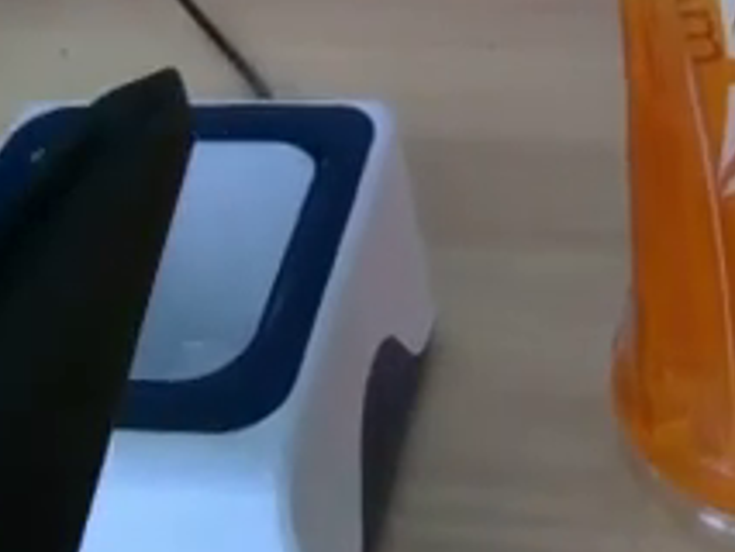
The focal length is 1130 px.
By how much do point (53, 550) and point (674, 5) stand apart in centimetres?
11.2

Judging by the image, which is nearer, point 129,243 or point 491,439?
point 129,243

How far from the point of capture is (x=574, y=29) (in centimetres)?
42.3

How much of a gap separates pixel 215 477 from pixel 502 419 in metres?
0.10

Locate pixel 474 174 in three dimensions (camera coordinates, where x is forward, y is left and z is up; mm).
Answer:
(357, -34, 32)

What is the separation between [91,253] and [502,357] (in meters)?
0.20

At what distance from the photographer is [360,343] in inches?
9.23

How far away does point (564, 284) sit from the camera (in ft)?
1.02

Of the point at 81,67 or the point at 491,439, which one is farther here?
the point at 81,67

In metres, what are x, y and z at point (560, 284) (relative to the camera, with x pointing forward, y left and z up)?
(0.310, -0.053, -0.002)

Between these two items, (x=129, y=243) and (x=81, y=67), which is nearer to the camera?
(x=129, y=243)

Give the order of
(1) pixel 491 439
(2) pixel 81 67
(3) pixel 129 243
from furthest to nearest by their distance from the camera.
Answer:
(2) pixel 81 67
(1) pixel 491 439
(3) pixel 129 243

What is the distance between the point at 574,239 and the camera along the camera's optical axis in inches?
12.73

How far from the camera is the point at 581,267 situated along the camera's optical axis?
1.028 ft

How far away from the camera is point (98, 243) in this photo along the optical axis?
0.10 m

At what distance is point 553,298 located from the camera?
307 millimetres

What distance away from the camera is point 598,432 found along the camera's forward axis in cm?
26.7

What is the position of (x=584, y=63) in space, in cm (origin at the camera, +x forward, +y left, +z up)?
(40.1, -7.9, 7.7)

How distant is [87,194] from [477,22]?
352mm

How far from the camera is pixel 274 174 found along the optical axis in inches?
9.81

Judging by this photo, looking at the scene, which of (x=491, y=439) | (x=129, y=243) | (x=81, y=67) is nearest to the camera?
(x=129, y=243)

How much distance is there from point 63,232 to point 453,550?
169 mm

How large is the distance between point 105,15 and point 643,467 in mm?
340
